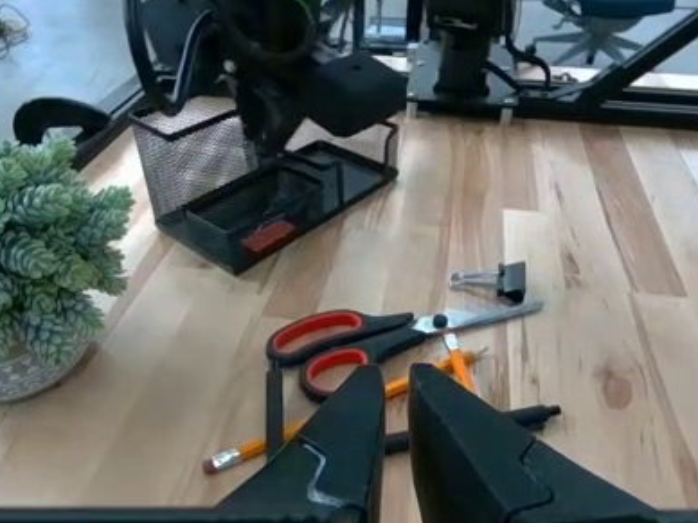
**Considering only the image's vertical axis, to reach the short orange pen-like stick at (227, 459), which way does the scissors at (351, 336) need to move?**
Down.

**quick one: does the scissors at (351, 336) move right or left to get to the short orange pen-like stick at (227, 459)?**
Left.

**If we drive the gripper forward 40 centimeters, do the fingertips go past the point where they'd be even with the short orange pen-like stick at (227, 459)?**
Yes.

